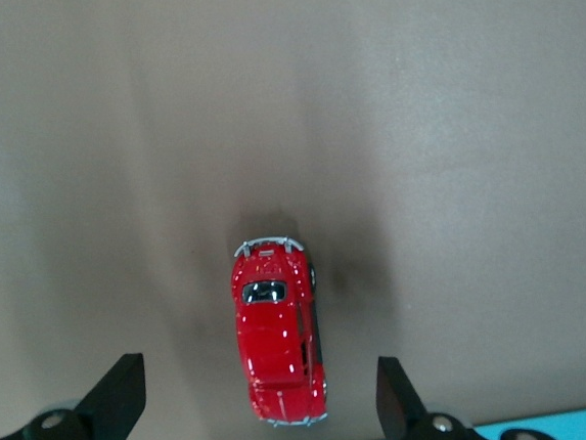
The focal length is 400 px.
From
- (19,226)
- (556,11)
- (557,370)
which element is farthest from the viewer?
(19,226)

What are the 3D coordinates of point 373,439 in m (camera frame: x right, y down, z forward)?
(0.050, 0.137, 0.244)

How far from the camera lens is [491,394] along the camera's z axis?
0.229 meters

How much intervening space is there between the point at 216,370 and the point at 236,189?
0.118 metres

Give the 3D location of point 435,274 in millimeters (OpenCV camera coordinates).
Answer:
(80, 31, 222)

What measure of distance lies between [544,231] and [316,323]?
13.4 cm

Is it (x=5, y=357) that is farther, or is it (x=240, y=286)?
(x=5, y=357)

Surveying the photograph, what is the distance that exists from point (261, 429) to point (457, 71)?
0.243m

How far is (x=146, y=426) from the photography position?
267mm

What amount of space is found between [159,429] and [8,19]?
0.902 feet

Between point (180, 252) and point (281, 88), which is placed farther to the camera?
point (180, 252)

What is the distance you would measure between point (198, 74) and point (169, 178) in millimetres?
62

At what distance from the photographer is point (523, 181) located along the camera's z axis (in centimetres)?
20.7

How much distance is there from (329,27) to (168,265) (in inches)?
6.54

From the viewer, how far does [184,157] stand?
23.2cm

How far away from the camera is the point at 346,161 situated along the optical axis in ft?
0.718

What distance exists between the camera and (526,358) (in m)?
0.222

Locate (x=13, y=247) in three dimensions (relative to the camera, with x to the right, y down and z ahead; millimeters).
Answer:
(-185, 18, 259)

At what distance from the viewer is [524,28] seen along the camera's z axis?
19.5 centimetres

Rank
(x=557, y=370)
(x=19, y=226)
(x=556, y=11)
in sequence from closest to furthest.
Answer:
(x=556, y=11) < (x=557, y=370) < (x=19, y=226)

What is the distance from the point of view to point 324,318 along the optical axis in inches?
9.28

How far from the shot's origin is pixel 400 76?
0.680 feet

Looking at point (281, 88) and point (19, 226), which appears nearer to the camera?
point (281, 88)
